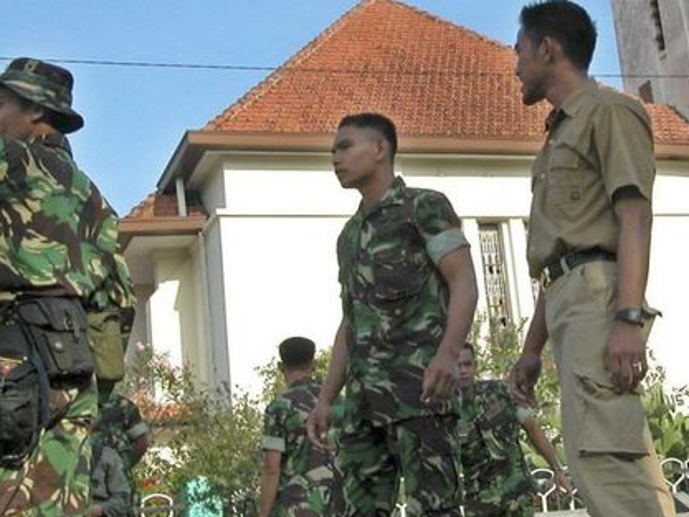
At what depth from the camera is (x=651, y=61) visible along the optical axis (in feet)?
79.9

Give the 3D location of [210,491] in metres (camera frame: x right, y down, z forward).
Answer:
(-0.95, 1.65, 10.14)

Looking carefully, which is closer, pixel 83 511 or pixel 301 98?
pixel 83 511

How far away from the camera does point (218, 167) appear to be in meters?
20.2

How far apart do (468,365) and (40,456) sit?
4.61ft

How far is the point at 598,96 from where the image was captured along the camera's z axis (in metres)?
4.32

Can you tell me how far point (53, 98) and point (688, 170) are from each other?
19.1 meters

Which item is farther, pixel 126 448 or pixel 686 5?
pixel 686 5

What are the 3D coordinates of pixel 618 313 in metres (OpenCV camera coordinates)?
(0.78, 0.16, 3.96)

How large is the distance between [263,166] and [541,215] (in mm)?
16058

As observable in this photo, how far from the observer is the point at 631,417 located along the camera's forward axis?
13.1 ft

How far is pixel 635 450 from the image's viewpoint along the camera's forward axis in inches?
155

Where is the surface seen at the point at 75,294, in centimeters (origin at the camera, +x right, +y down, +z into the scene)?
(-81, 11, 429)

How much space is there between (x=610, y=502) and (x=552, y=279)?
738 millimetres

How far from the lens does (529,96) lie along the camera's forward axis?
463 centimetres

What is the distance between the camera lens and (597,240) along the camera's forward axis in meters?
4.19

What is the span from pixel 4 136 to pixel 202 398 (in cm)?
1275

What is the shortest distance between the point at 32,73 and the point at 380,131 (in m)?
1.29

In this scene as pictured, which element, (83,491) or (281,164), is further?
(281,164)

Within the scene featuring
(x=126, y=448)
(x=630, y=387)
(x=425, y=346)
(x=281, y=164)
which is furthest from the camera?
(x=281, y=164)

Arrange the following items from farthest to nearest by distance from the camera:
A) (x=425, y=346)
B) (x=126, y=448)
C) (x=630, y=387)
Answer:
(x=126, y=448) > (x=425, y=346) > (x=630, y=387)

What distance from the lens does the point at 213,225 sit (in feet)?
66.4

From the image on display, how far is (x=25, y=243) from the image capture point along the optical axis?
4.17 meters
